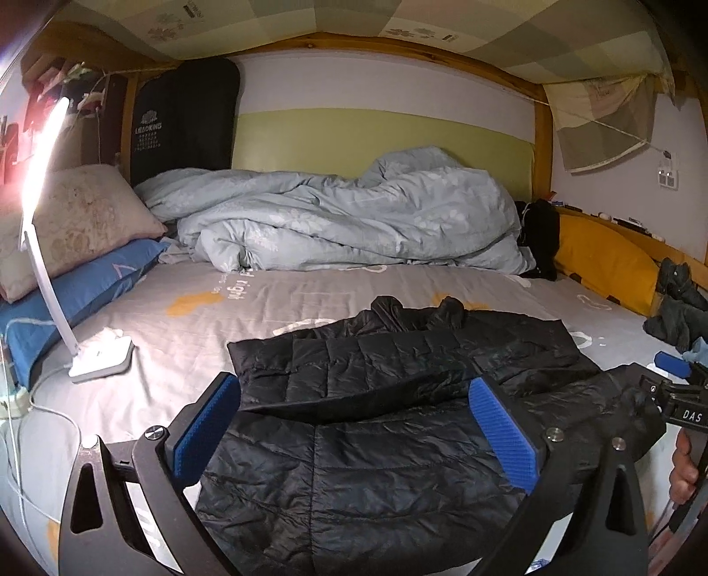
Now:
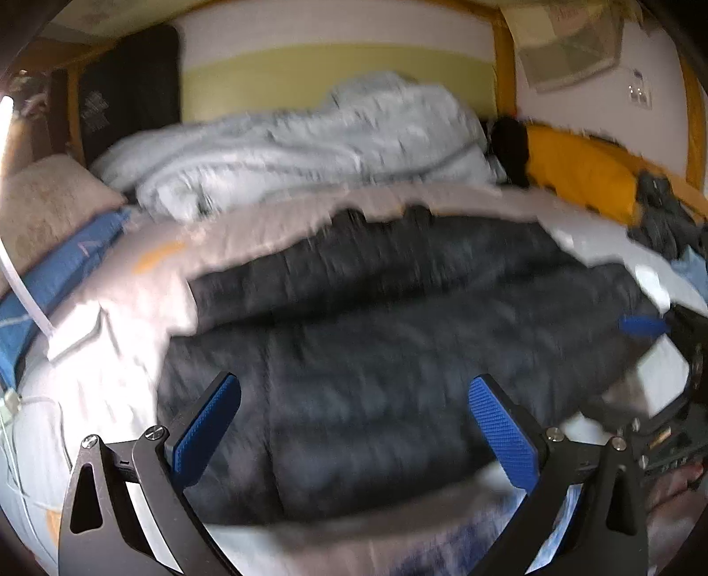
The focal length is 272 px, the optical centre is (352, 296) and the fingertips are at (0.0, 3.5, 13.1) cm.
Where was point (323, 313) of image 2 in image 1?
[363, 413]
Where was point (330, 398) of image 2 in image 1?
[366, 491]
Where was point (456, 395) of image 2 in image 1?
[471, 497]
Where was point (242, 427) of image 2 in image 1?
[287, 507]
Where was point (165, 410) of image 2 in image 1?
[213, 484]
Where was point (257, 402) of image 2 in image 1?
[301, 487]
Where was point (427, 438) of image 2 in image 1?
[442, 532]
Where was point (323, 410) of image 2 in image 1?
[359, 501]
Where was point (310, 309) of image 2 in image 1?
[352, 408]
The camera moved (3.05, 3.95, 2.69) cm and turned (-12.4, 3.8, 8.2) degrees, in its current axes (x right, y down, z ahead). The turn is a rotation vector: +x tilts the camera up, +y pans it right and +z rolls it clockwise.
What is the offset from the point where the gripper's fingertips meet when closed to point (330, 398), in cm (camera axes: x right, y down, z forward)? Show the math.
In image 1: (366, 491)
Lens distortion: too large to triangulate
Estimated depth ≈ 16.0 cm
Right of the camera ≈ -1.4 cm
Down from the camera ≈ 6.3 cm
From the fingertips = (right, down, depth) − fingertips = (-1.4, 6.3, 16.0) − (0.0, 3.5, 13.1) = (-1.4, 2.8, 2.9) cm
Is that point where the fingertips would close? no
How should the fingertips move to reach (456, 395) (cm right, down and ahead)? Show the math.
In image 1: (471, 497)
Lens distortion: too large to triangulate
Estimated depth ≈ 15.7 cm
Right of the camera ≈ 6.7 cm
Down from the camera ≈ 6.3 cm
From the fingertips = (right, down, depth) − fingertips = (6.7, 6.3, 15.7) − (0.0, 3.5, 13.1) = (6.7, 2.8, 2.6) cm
Is that point where the fingertips would close? no
